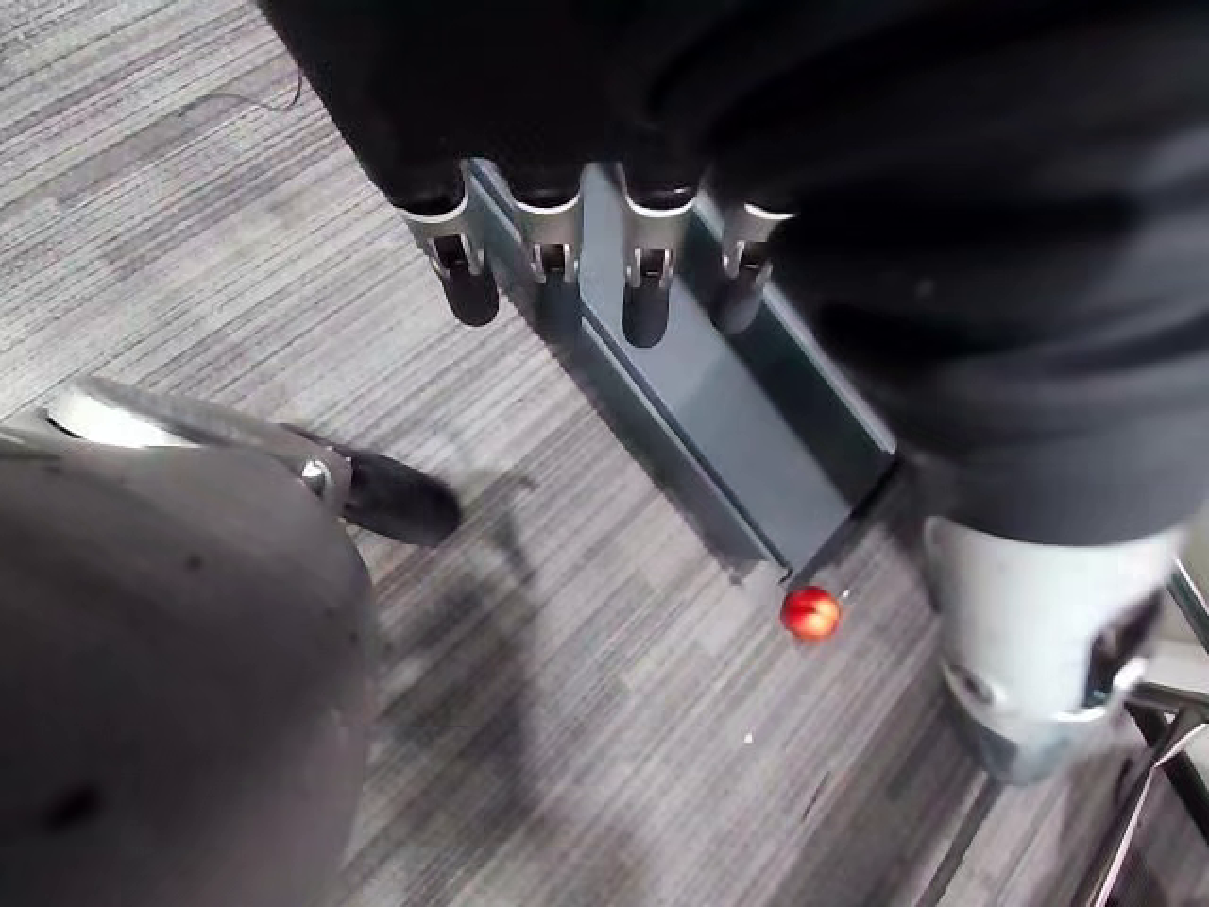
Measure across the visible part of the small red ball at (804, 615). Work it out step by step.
Actual size ~ 6.6 cm
Opposite edges: (781, 615), (841, 615)
Apparent size = 841 - 781 = 60 px
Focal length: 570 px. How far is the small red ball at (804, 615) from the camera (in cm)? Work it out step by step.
Distance = focal length * actual size / apparent size = 570 * 6.6 / 60 = 62.7 cm
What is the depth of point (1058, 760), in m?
0.143
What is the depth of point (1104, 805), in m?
0.860
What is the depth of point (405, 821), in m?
0.540
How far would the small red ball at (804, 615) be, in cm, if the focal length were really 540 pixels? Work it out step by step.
Distance = focal length * actual size / apparent size = 540 * 6.6 / 60 = 59.4 cm
